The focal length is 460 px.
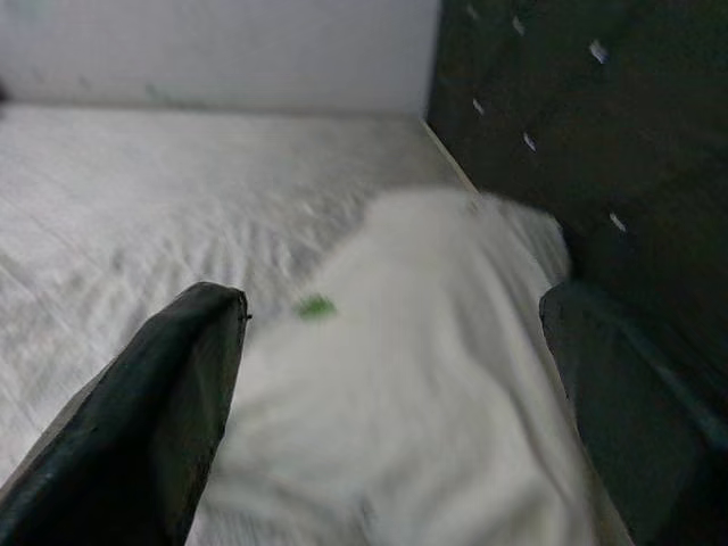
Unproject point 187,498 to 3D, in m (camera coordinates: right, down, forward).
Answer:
(-0.028, 0.036, 0.074)

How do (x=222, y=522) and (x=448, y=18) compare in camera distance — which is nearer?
(x=222, y=522)

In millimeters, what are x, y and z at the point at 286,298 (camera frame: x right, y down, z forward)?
(-117, 42, 701)

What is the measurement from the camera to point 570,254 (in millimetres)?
708

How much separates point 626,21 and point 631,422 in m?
0.679

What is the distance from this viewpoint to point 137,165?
3.423ft

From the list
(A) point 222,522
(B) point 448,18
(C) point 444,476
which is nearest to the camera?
(C) point 444,476

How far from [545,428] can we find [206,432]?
0.336 meters

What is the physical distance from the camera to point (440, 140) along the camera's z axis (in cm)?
126.6

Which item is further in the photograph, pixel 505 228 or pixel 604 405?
pixel 505 228

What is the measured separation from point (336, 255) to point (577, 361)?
49.1cm

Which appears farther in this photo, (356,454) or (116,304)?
(116,304)

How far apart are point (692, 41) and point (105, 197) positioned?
0.965m

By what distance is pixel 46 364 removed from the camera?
22.43 inches

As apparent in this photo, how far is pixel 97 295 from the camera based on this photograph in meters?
0.681

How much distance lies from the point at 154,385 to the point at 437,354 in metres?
0.361

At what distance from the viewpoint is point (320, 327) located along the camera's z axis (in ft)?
1.481

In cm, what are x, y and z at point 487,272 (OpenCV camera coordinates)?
(13.4, 0.2, 50.1)

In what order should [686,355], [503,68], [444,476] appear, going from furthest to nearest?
[503,68] > [444,476] > [686,355]

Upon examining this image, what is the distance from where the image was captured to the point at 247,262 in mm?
770

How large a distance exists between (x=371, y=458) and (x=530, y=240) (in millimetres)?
361

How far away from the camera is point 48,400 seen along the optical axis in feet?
1.730

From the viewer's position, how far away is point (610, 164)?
2.031 ft
